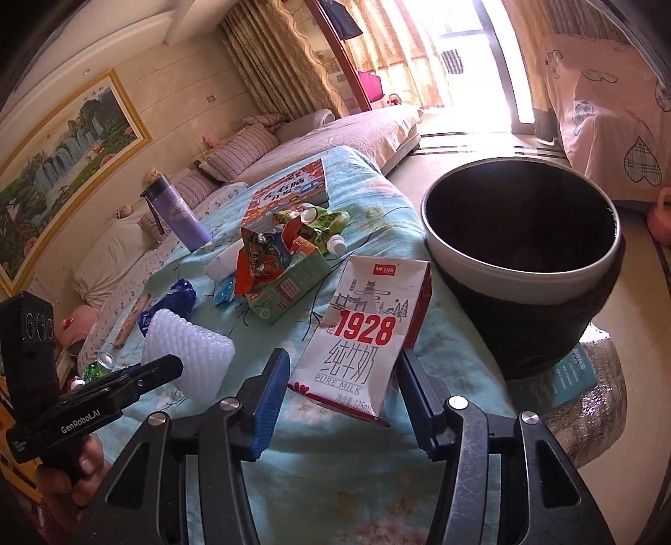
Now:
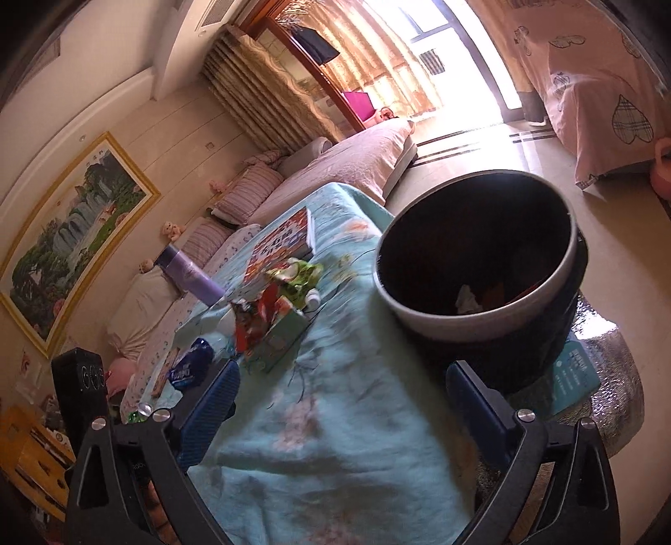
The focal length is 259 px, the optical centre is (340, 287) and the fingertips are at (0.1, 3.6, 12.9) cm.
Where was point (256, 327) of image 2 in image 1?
[269, 265]
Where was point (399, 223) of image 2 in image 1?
[446, 180]
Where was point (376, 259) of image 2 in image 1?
[423, 209]
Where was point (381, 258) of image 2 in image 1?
[429, 208]
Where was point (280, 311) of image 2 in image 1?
[298, 251]
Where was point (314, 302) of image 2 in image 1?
[341, 248]
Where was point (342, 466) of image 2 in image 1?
[401, 440]
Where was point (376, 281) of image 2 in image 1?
[426, 228]
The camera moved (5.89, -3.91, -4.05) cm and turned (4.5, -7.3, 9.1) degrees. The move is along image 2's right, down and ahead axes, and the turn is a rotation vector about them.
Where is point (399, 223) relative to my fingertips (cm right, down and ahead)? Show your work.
In image 1: (446, 180)
Lens distortion: too large to triangulate
Depth ≈ 28.5 cm
Right of the camera ≈ 6.7 cm
Down from the camera ≈ -7.4 cm
Offset = (right, down, depth) - fingertips = (6.7, -7.4, 28.5) - (0.1, 3.6, 12.9) = (6.6, -11.0, 15.6) cm
If I closed now, would that point be between the fingertips? no
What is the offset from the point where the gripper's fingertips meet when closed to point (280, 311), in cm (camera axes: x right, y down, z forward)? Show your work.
In image 1: (298, 251)
Lens distortion: small
With the camera's turn undone = (298, 251) rotated by (-4.5, 7.3, -9.1) degrees = (328, 276)
Parallax in x = 328 - 280 = 48 px
Pixels from centre = 328 - 340 = -12 px
Depth = (focal length × move right - pixels from centre × move ahead) / parallax = (259 × 5.89 - (-12) × (-4.05)) / 48 = (1525.51 - 48.6) / 48 = 1476.91 / 48 = 30.8 cm
Right of the camera ≈ -7.4 cm
Down from the camera ≈ 2.9 cm
Offset = (right, down, depth) - fingertips = (-7.4, 2.9, 30.8) - (0.1, 3.6, 12.9) = (-7.5, -0.7, 17.9) cm
If I closed now, would that point be between the fingertips? no
